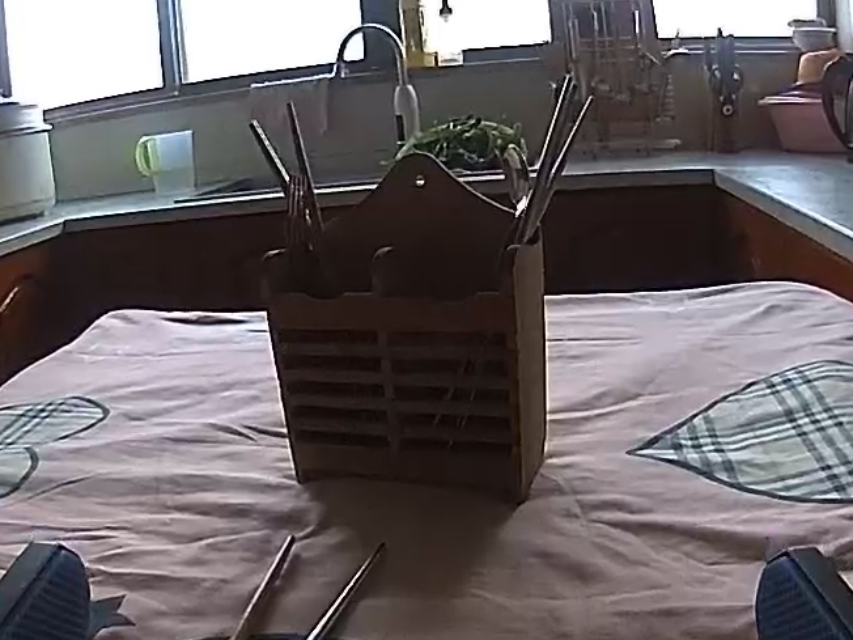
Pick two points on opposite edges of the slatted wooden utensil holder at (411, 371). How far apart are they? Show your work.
Actual span ≈ 18.9 cm
Opposite edges: (404, 157), (404, 479)
Span in pixels = 479 - 157 = 322 px
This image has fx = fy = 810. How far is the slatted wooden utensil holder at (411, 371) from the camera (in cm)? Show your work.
Depth = focal length · actual span / span in pixels = 810 · 18.9 / 322 = 47.5 cm
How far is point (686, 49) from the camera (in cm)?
183.2
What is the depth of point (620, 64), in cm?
181.7
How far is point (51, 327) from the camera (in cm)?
167.8
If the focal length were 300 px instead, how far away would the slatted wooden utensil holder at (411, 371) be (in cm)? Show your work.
Depth = focal length · actual span / span in pixels = 300 · 18.9 / 322 = 17.6 cm
